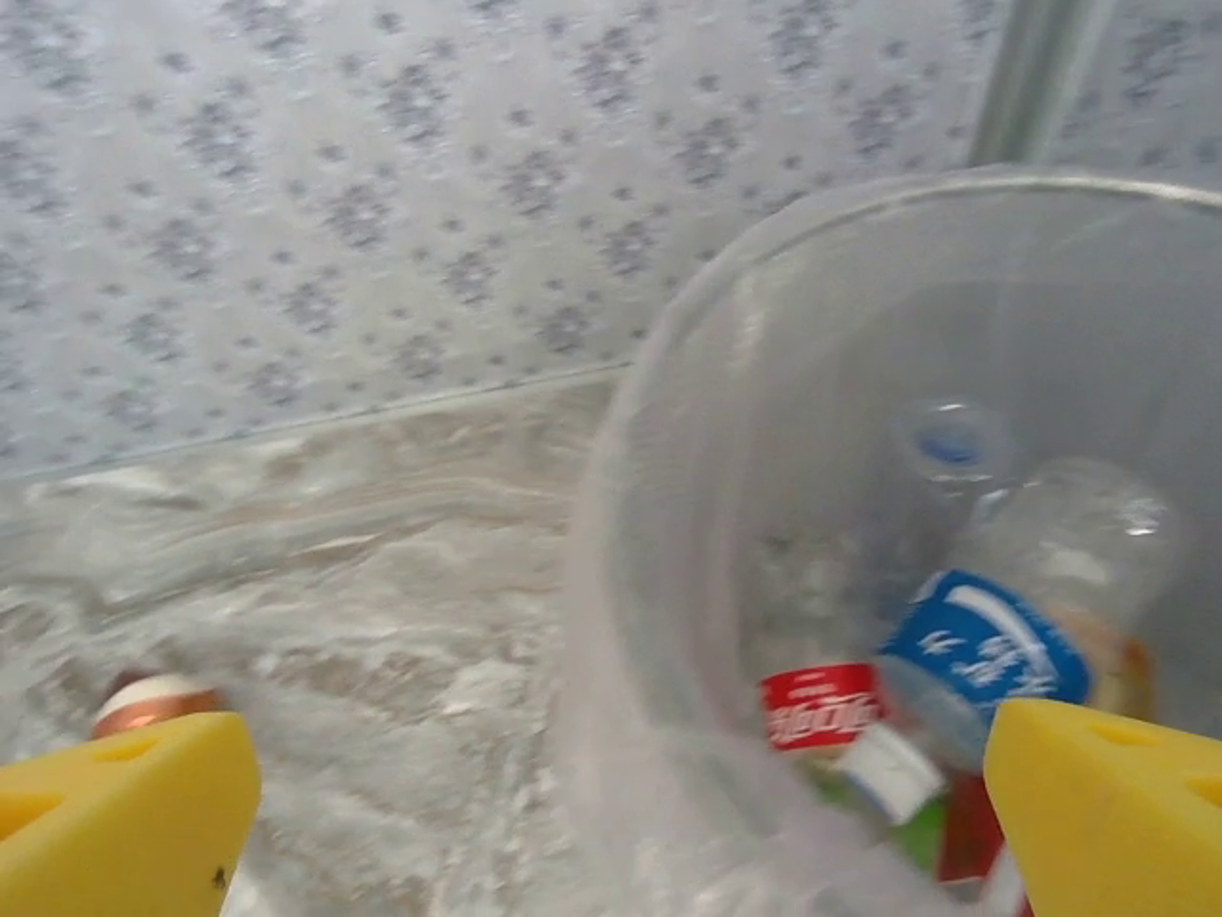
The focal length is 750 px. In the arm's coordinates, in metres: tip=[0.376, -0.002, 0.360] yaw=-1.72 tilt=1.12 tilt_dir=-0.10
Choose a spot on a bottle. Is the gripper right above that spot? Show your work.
Bottle: at (1051, 581)
Going straight down, the gripper lands at: (657, 853)
Error right in the image ≈ 0.156 m
Error up in the image ≈ 0.117 m
Image right, in the arm's axes = (cos(yaw), sin(yaw)) = (cos(-1.72), sin(-1.72)) = (-0.149, -0.989)
Image up, in the arm's axes = (-sin(yaw), cos(yaw)) = (0.989, -0.149)
Move = error right × image right + error up × image up = 0.156 × (-0.149, -0.989) + 0.117 × (0.989, -0.149) = (0.092, -0.172) m
Target = tip + move = (0.376, -0.002) + (0.092, -0.172) = (0.468, -0.174) m
Length of the move = √(0.092² + (-0.172)²) = 0.195 m
Lined up (within 0.02 m)? 0.195 ≥ 0.02, so no
